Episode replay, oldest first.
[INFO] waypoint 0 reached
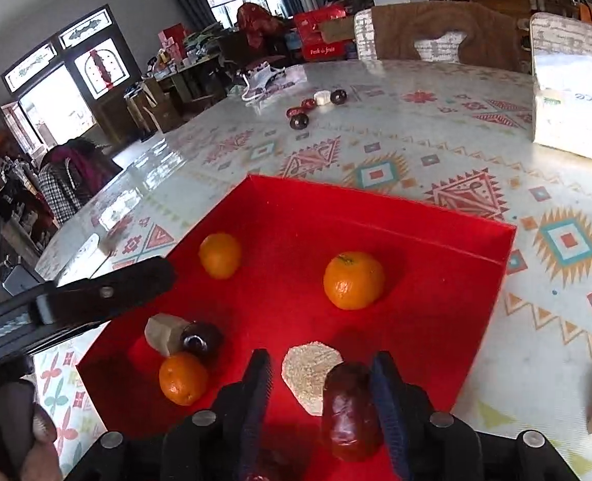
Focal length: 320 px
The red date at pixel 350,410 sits 10 centimeters from the camera.
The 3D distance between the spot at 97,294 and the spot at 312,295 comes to 14 centimeters.
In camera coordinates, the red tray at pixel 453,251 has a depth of 20 centimeters.
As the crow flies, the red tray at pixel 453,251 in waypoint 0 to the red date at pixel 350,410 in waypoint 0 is 14 centimeters.
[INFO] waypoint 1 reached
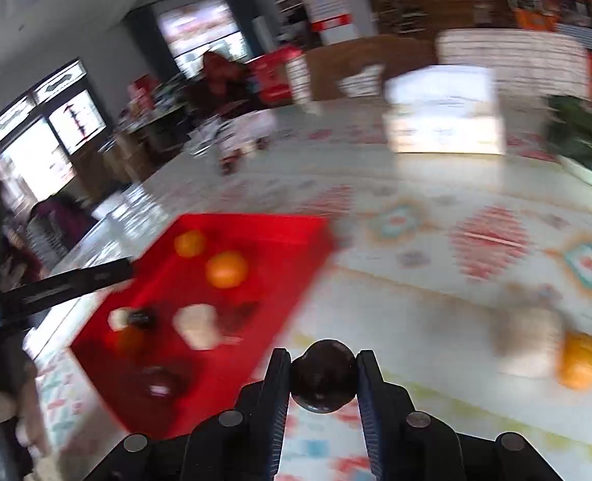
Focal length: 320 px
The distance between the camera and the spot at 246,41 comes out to 576 centimeters.
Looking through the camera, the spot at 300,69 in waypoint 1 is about 96 centimeters away.
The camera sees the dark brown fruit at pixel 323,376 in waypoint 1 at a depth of 11 centimeters.
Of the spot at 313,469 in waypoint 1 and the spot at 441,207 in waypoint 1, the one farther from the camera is the spot at 441,207 in waypoint 1.
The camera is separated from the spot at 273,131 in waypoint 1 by 69 centimeters.
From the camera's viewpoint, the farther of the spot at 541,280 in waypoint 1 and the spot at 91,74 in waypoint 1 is the spot at 91,74 in waypoint 1.
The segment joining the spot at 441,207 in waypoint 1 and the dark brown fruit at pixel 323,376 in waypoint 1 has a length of 24 centimeters.
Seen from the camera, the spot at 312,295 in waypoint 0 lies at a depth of 21 centimeters.
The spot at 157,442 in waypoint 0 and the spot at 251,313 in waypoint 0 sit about 15 centimeters from each other.
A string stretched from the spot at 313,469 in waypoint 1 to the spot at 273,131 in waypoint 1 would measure 66 centimeters.
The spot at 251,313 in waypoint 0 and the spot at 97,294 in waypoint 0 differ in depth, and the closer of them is the spot at 97,294 in waypoint 0.
